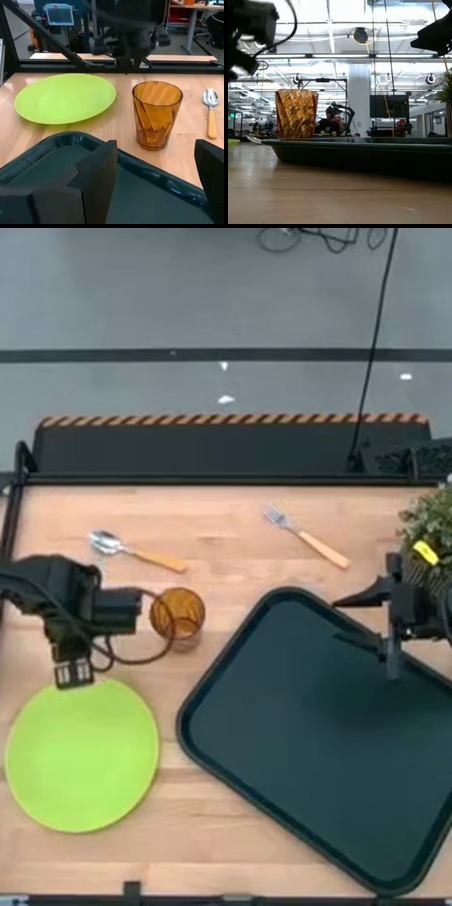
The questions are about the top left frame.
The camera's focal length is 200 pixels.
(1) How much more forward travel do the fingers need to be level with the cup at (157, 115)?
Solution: About 206 millimeters
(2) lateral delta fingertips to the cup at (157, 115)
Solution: Right 24 millimeters
